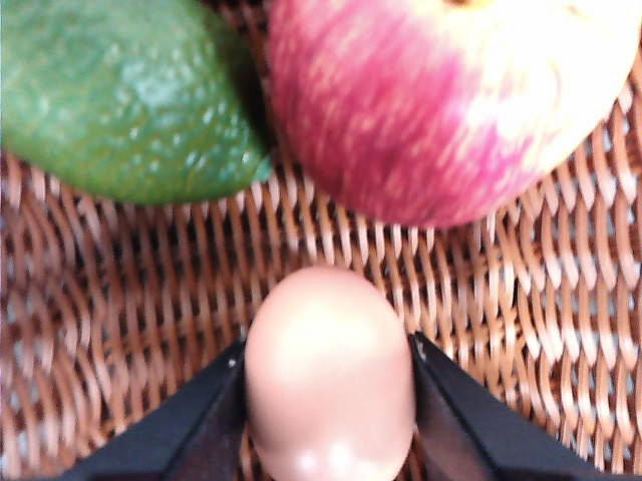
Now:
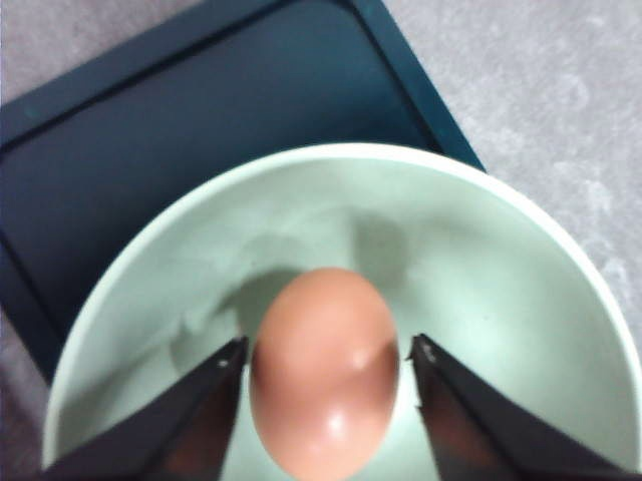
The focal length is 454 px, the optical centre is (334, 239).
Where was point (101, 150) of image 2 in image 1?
out of view
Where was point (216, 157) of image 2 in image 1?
out of view
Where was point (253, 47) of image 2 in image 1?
out of view
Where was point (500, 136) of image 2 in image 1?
out of view
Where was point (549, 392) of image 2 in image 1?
out of view
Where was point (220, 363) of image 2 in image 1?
on the gripper
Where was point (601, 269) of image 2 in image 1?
out of view
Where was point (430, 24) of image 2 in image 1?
out of view
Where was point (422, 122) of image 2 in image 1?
out of view
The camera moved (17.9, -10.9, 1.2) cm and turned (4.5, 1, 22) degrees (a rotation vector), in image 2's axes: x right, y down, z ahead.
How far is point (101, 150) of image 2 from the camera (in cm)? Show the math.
Match in image 1: out of view, so can't triangulate
Depth by eye ≈ 15.6 cm
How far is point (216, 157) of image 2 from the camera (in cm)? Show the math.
Match in image 1: out of view, so can't triangulate
Depth by eye ≈ 16.0 cm
